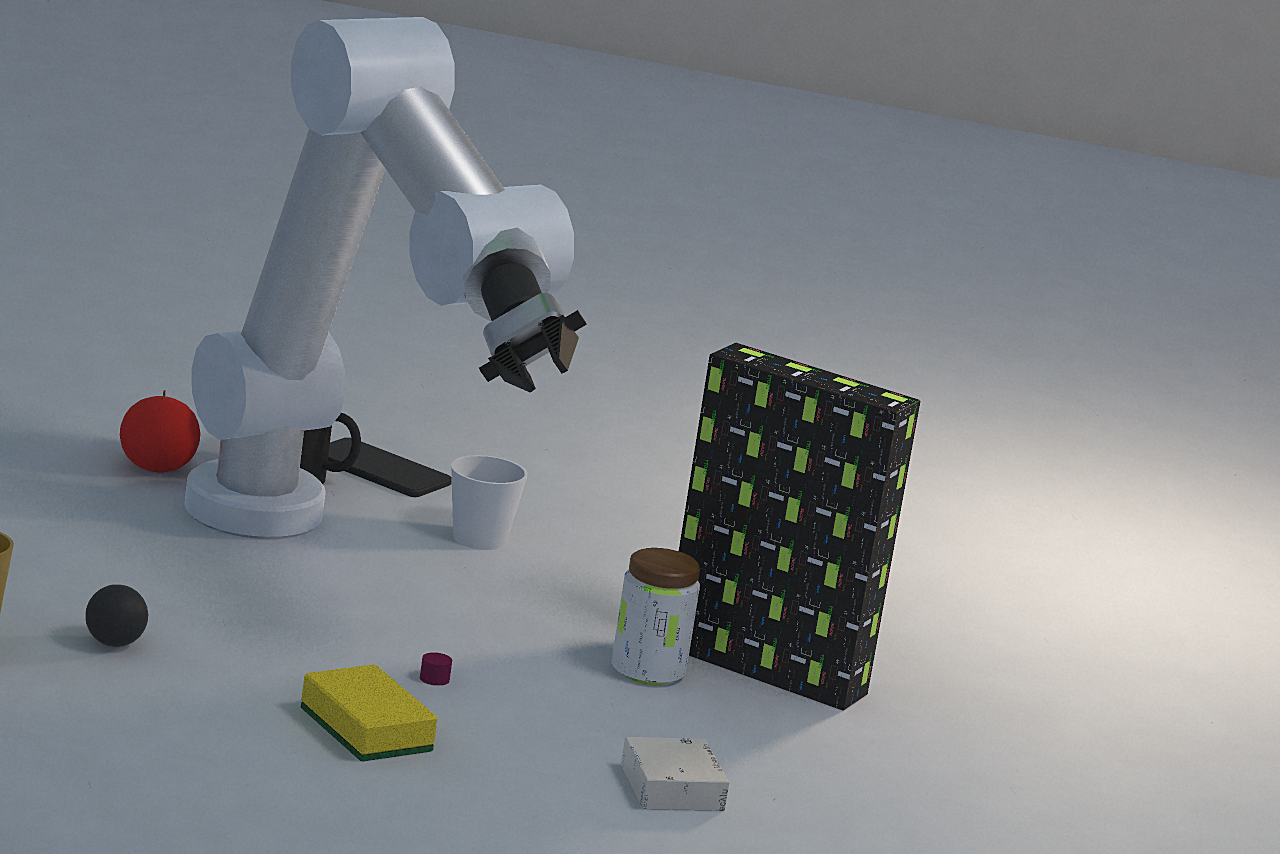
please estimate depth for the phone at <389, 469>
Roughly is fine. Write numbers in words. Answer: twelve feet
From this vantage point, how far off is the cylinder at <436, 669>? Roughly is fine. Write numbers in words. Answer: ten feet
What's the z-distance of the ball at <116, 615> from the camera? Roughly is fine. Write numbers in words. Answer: ten feet
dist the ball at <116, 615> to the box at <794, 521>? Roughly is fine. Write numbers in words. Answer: two feet
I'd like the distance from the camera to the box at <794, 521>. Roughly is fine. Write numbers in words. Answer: eleven feet
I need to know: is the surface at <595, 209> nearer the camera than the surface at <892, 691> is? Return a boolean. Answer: false
